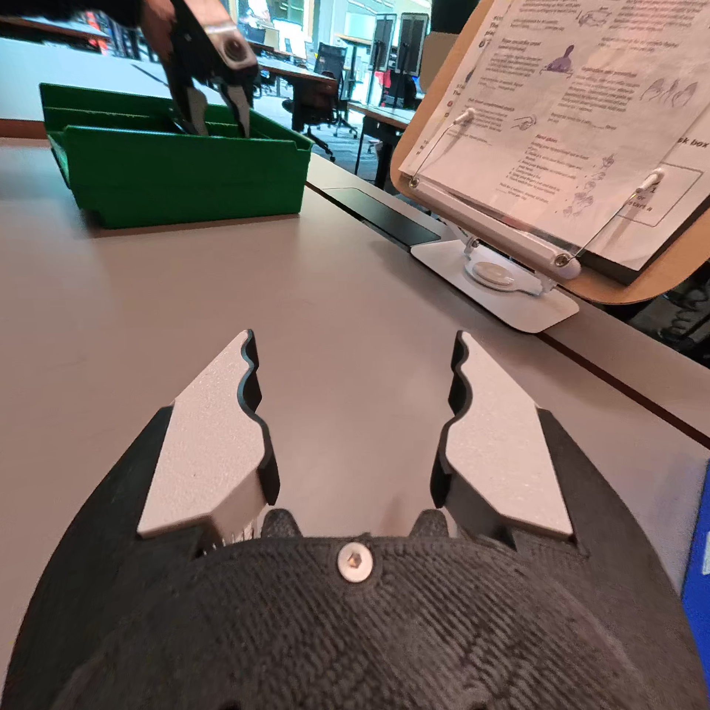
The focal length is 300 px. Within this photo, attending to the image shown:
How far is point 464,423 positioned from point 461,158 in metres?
0.361

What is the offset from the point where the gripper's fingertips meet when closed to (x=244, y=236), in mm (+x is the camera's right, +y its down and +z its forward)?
(-150, -147, 253)

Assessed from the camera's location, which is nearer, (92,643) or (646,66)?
(92,643)

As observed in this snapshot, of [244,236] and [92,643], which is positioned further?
[244,236]

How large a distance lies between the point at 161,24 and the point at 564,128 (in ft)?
1.484

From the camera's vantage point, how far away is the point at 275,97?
424.6cm

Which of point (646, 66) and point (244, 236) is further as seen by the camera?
point (244, 236)

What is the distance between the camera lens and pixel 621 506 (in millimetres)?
62

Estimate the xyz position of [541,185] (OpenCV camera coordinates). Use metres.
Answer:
(0.182, -0.166, 0.291)

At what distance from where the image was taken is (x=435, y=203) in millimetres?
349

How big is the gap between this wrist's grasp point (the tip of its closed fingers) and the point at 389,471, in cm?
11.2

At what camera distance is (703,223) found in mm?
230

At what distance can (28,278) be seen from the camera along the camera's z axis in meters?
0.273

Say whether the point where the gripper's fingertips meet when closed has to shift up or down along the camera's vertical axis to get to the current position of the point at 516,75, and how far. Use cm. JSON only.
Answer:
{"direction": "up", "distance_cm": 27.7}

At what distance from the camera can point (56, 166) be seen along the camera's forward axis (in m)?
0.449

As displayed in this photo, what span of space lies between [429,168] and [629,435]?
0.344 meters

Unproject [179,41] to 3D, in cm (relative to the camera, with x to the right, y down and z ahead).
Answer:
(-20.4, -36.5, 34.8)

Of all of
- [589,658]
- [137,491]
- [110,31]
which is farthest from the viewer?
[110,31]

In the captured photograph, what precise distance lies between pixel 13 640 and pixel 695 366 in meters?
0.644

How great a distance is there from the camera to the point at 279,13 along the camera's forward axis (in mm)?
4595

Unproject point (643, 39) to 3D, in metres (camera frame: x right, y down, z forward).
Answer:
(0.245, -0.268, 0.253)

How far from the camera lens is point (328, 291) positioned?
351 millimetres

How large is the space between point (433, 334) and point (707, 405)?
31.1 cm

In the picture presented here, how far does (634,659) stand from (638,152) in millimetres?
361

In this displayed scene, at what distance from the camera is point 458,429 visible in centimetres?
7.9

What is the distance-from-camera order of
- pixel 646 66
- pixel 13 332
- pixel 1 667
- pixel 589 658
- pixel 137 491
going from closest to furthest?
1. pixel 589 658
2. pixel 137 491
3. pixel 1 667
4. pixel 13 332
5. pixel 646 66

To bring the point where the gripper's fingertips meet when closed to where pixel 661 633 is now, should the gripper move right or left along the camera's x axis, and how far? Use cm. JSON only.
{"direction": "right", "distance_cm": 4.7}
